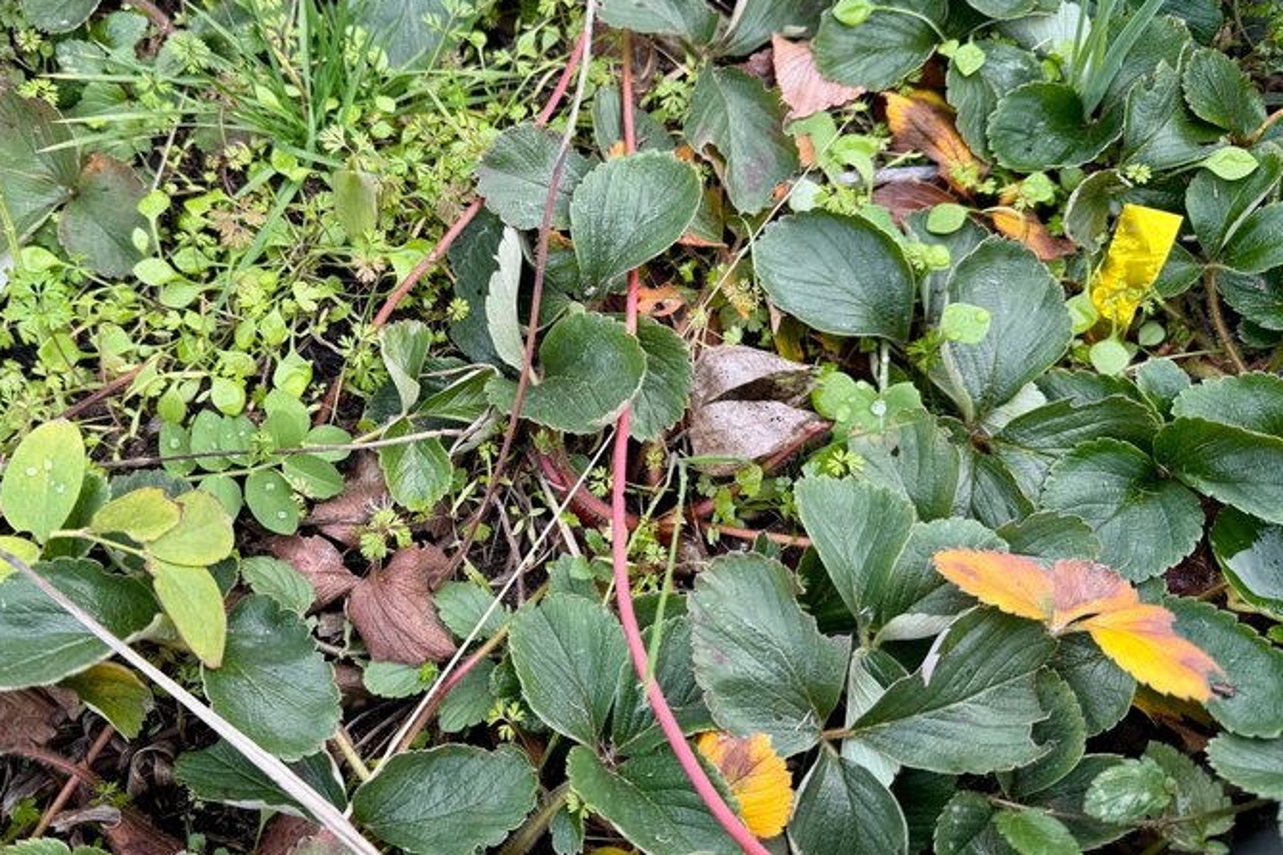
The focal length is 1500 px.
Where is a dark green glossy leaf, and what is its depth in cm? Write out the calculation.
Location: (764, 652)
Opposite edges: (718, 558), (808, 746)
Apparent size = sqrt((808 - 718)^2 + (746 - 558)^2) = 208 px
Actual size ≈ 6.4 cm
Depth = focal length * actual size / apparent size = 1500 * 6.4 / 208 = 46.2 cm
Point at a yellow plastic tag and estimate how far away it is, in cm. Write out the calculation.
Location: (1132, 263)
Opposite edges: (1105, 321), (1155, 209)
Apparent size = sqrt((1155 - 1105)^2 + (321 - 209)^2) = 123 px
Actual size ≈ 4.4 cm
Depth = focal length * actual size / apparent size = 1500 * 4.4 / 123 = 53.7 cm
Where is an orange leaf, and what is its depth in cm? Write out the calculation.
Location: (1088, 614)
Opposite edges: (938, 553), (1218, 675)
Apparent size = sqrt((1218 - 938)^2 + (675 - 553)^2) = 305 px
Actual size ≈ 8.9 cm
Depth = focal length * actual size / apparent size = 1500 * 8.9 / 305 = 43.8 cm
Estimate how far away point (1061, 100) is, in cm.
55.4
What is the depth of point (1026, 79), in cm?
56.6
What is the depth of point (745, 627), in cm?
45.7
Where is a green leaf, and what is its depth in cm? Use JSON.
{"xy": [41, 627], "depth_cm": 45.2}
